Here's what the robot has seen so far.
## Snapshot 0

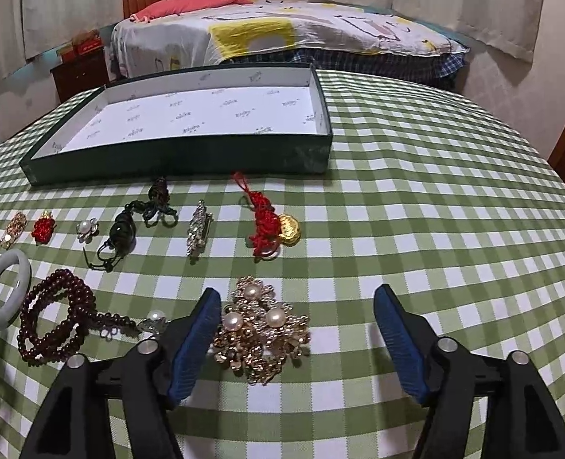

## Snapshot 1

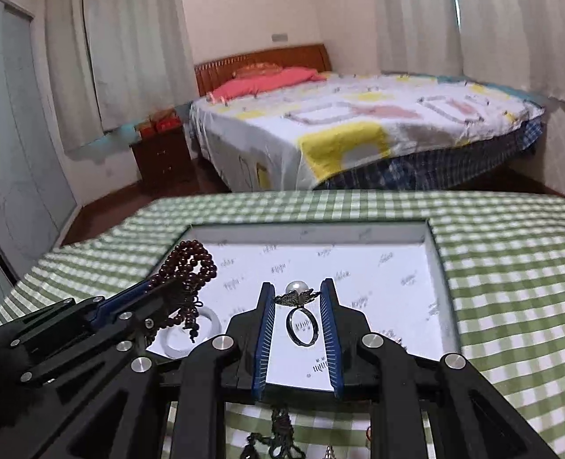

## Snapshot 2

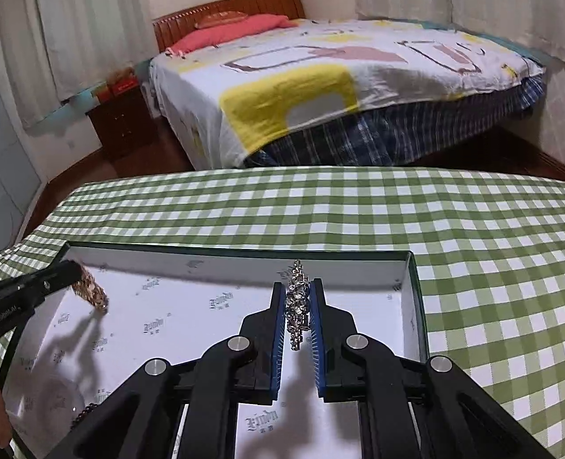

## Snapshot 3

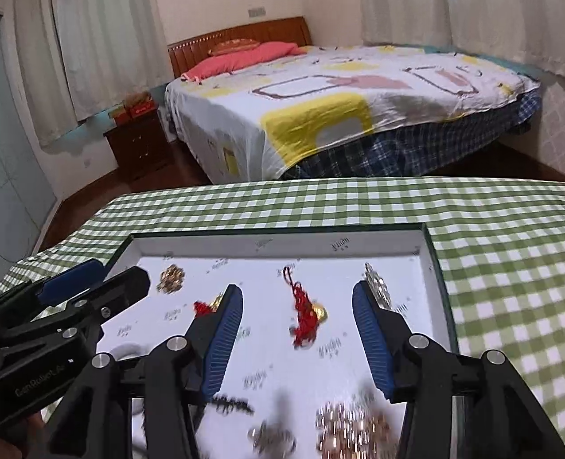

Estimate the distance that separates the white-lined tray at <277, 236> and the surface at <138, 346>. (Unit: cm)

16.9

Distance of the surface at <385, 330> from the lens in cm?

8.2

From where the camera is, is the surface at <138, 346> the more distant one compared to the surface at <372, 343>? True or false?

true

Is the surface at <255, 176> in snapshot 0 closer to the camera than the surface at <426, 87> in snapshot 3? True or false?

true

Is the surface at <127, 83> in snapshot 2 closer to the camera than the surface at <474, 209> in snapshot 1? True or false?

false

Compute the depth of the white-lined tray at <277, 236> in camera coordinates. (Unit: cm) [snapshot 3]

25.3

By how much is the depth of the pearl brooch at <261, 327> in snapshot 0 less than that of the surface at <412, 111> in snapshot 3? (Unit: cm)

39.5

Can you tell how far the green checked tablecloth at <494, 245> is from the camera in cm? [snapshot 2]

18.1

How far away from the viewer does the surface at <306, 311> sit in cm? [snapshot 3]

19.9

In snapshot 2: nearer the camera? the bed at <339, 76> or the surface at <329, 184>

surface at <329, 184>

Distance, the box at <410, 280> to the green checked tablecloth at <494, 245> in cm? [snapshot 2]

11.4

